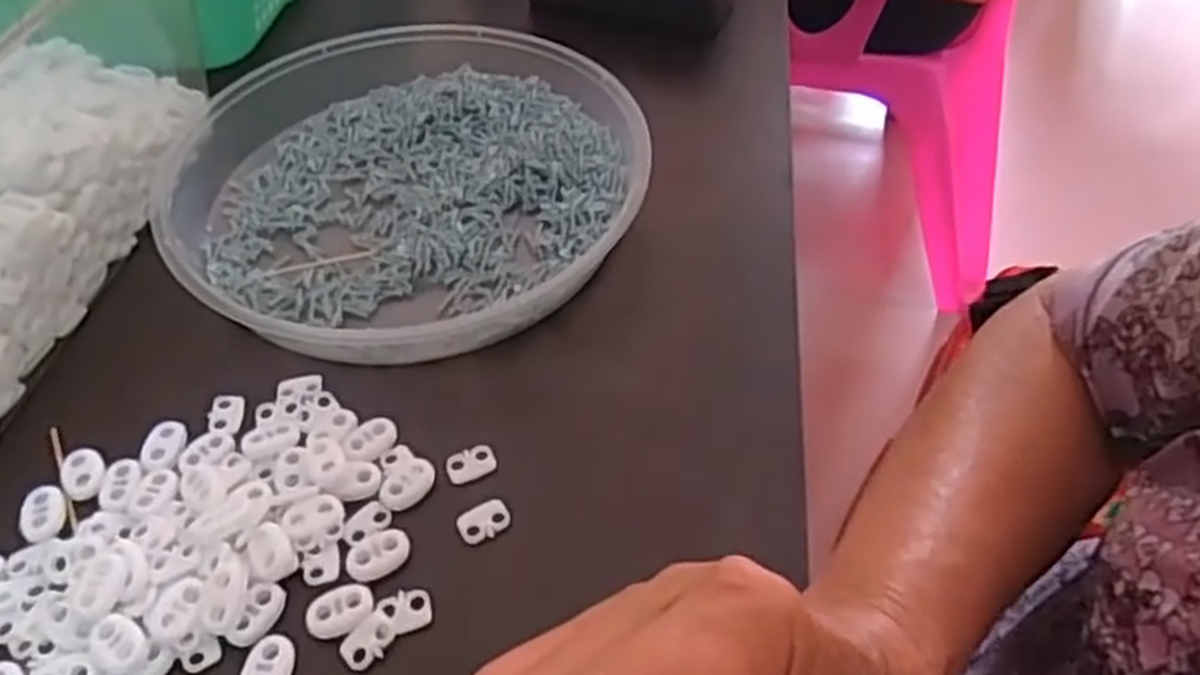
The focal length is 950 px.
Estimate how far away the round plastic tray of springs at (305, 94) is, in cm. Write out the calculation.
Edge pixels: (156, 200), (645, 200)
Actual size ≈ 24.4 cm
Size in the image = 645 - 156 = 489 px
Distance from the camera = focal length * actual size / size in the image = 950 * 24.4 / 489 = 47.4 cm
